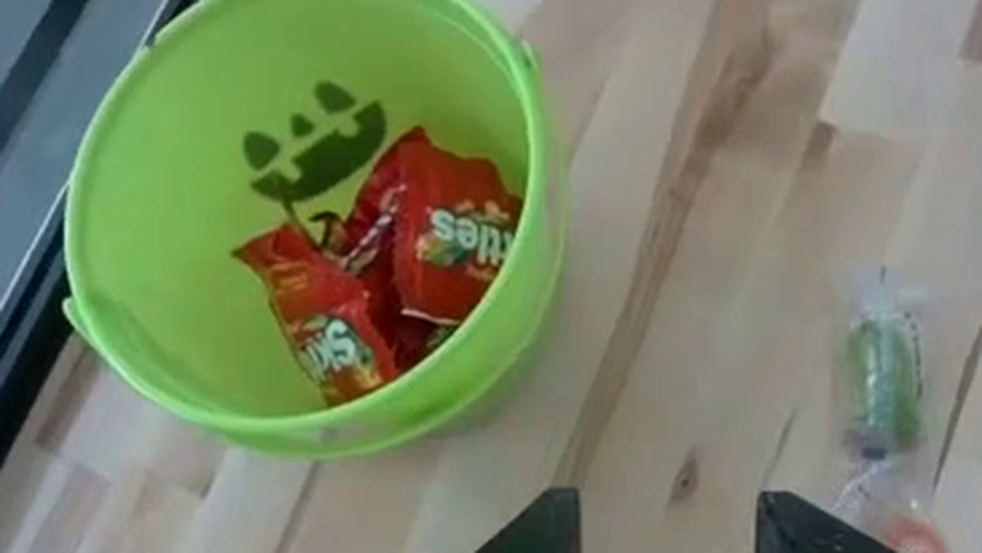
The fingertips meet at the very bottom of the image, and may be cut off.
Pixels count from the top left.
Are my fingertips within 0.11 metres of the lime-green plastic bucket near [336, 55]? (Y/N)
N
